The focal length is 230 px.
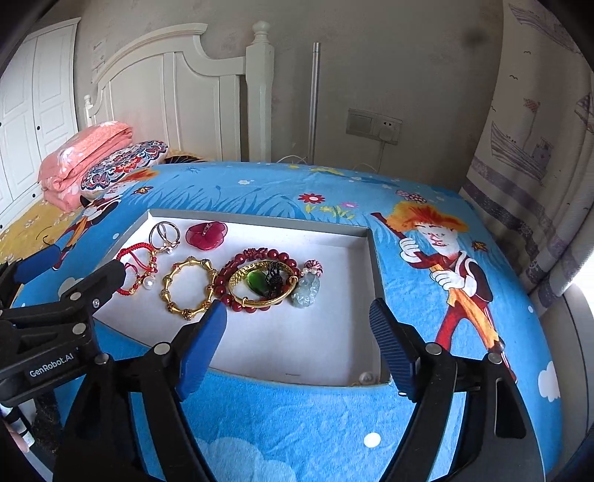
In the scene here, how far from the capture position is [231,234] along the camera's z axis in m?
0.26

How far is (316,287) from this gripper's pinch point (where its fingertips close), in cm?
7.6

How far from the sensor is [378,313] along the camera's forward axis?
0.10 metres

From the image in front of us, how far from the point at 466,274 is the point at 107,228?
538 mm

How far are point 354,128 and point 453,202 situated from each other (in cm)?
41.4

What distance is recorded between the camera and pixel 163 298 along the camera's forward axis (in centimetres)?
19.0

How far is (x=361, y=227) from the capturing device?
24.3cm

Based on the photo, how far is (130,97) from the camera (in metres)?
0.75

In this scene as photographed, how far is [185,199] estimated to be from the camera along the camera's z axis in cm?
34.2

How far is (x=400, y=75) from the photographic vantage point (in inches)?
19.57

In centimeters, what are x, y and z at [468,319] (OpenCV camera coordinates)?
(18.2, 8.0, 18.7)

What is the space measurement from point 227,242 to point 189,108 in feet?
2.65

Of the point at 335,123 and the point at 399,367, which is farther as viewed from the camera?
the point at 335,123

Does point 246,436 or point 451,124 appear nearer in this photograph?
point 246,436

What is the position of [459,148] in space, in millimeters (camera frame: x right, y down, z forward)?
(522, -313, 559)

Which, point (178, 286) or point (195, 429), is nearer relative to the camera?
point (195, 429)

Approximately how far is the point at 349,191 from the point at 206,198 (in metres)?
0.24

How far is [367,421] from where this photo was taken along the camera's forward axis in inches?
4.87

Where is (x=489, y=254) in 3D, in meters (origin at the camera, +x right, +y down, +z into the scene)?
(0.305, 0.014, 0.272)

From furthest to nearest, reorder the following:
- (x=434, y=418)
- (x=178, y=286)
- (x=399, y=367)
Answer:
(x=178, y=286) > (x=399, y=367) > (x=434, y=418)

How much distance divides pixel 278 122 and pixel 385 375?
799 mm

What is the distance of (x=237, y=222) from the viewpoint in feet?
0.85

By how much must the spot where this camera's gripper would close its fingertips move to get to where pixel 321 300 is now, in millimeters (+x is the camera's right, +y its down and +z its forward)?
(20, 14, 76)

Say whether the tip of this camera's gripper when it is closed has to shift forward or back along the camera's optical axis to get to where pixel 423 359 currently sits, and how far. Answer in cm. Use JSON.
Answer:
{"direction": "back", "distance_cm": 6.5}

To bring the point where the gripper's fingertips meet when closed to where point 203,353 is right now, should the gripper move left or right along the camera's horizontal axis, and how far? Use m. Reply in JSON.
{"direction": "left", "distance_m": 0.039}

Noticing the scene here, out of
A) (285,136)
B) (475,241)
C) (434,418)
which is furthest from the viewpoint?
(285,136)

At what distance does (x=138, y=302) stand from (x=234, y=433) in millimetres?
157
